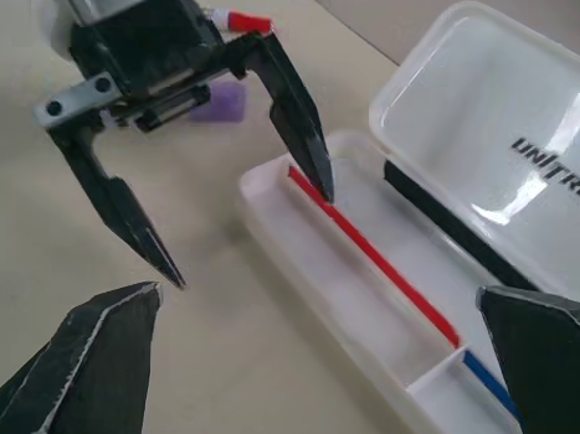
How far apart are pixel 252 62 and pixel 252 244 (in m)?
0.086

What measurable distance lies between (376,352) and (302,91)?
0.379ft

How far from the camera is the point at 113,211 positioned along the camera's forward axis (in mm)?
187

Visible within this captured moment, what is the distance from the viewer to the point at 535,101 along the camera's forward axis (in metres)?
0.214

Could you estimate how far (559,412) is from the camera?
0.245 feet

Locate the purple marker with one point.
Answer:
(222,102)

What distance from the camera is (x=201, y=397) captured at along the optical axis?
7.56 inches

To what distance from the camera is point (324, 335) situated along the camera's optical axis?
0.212 metres

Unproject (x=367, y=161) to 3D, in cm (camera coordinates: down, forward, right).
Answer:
(-3.1, 28.0, 4.4)

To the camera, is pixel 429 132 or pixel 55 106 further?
pixel 429 132

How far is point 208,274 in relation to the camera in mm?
231

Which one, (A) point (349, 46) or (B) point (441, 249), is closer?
(B) point (441, 249)

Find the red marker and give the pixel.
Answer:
(242,22)

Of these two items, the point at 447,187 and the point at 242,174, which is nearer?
the point at 447,187

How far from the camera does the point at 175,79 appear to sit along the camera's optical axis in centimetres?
18.2

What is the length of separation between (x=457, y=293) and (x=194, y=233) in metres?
0.130

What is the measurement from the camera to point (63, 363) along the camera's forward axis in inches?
2.52

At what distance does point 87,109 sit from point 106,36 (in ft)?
0.089

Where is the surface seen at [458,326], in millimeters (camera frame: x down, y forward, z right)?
(49, 213, 74)
